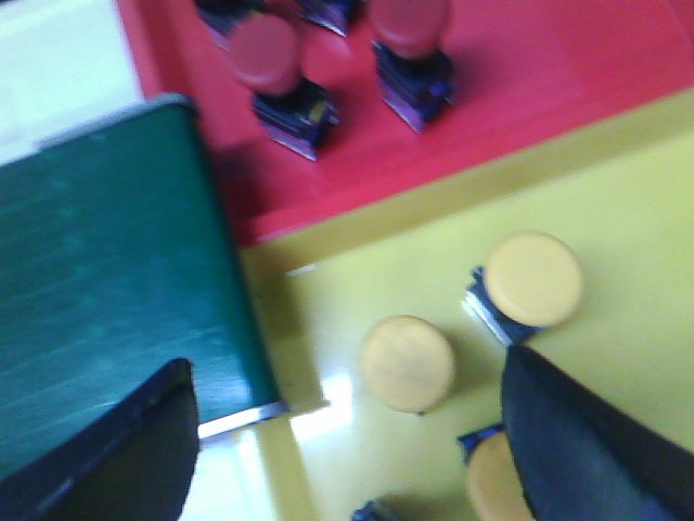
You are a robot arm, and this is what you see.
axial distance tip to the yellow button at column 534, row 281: 102 millimeters
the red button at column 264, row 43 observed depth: 256 millimeters
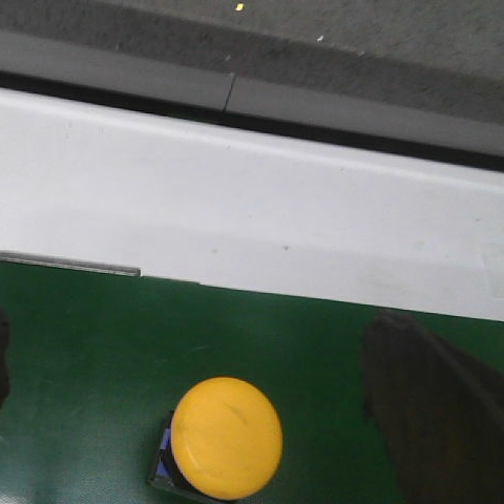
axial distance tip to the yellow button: 47 millimeters
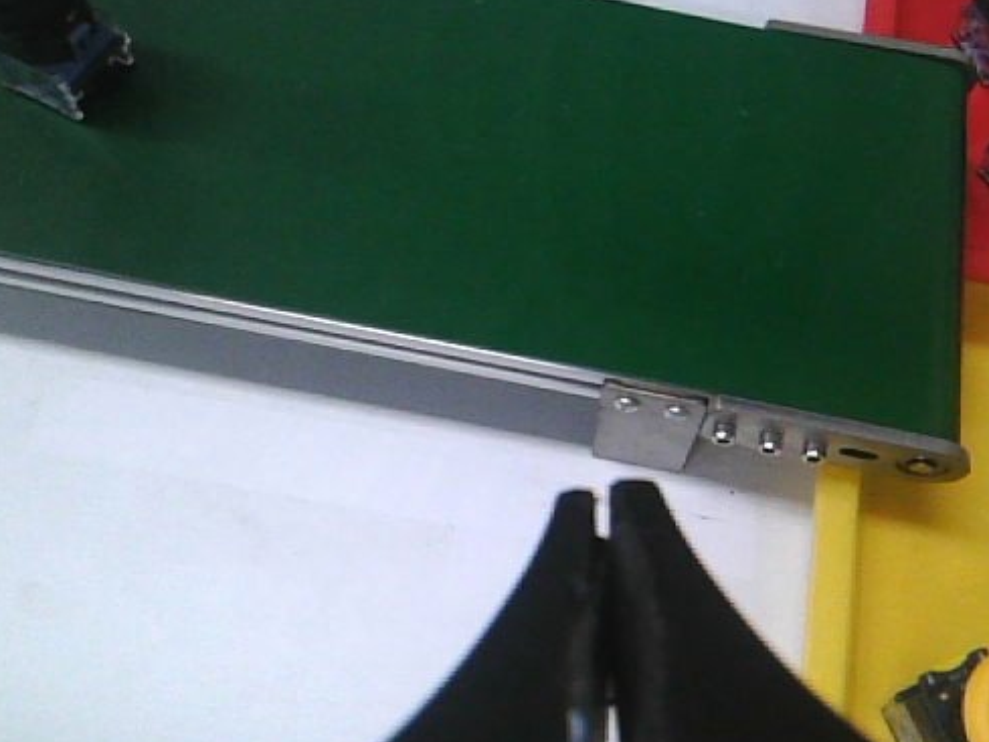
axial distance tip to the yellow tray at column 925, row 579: 189 millimeters
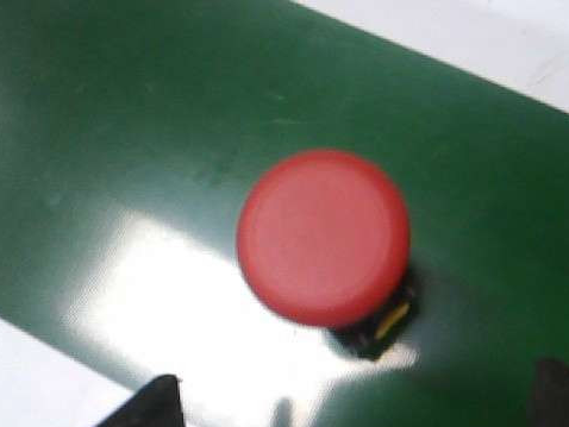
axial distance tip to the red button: 17 millimeters
